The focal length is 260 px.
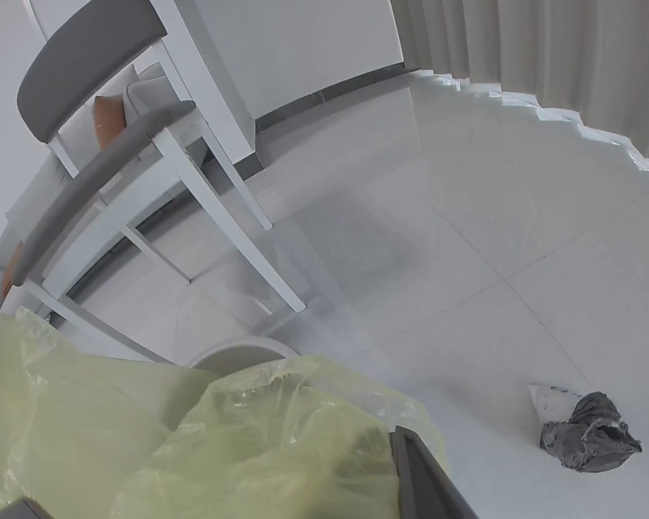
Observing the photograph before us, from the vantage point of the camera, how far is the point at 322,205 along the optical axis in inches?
33.03

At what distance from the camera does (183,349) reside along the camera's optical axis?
681mm

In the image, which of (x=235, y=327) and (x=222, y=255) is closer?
(x=235, y=327)

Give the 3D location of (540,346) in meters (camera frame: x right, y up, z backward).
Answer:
(0.348, -0.136, -0.320)

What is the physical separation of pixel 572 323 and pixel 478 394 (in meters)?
0.215

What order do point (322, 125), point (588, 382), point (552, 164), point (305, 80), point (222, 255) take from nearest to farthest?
point (588, 382) → point (552, 164) → point (222, 255) → point (322, 125) → point (305, 80)

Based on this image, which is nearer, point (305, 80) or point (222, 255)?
point (222, 255)

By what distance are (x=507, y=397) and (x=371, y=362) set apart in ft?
0.781

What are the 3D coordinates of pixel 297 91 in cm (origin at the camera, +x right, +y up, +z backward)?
(-22.4, 115.4, -171.0)

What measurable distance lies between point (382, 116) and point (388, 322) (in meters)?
1.130

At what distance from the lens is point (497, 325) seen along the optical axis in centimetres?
37.7

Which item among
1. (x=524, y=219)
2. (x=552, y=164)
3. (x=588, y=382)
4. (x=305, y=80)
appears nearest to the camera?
(x=588, y=382)

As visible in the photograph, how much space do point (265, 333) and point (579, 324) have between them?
0.639 metres

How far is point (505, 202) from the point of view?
0.554 m

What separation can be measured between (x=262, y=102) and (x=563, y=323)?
2006 mm

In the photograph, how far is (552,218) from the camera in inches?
18.33

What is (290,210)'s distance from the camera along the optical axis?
2.955 feet

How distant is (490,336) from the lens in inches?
14.63

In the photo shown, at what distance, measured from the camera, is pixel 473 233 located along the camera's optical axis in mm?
532

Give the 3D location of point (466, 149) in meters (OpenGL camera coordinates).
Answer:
(0.454, 0.382, -0.771)

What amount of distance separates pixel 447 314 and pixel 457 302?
32 mm

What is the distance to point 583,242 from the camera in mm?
392

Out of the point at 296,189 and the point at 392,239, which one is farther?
the point at 296,189
